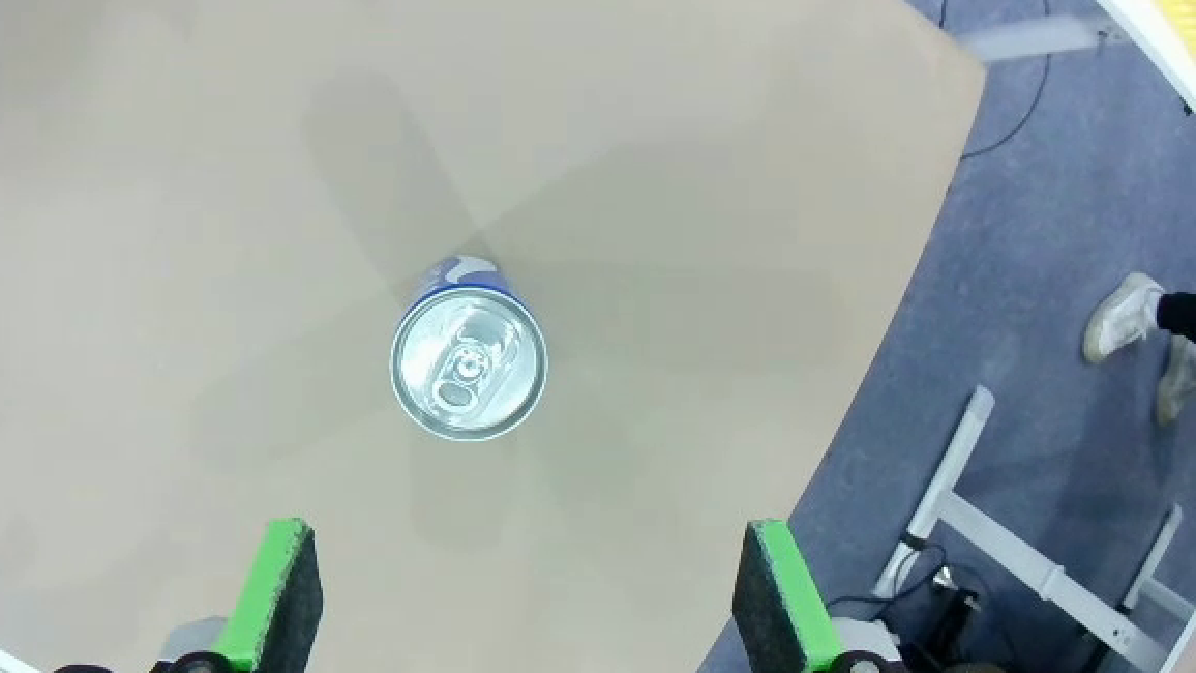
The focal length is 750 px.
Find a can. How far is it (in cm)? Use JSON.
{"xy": [466, 348], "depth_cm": 24.8}
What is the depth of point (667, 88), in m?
0.363
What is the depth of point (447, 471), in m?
0.392
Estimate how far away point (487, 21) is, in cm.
34.6
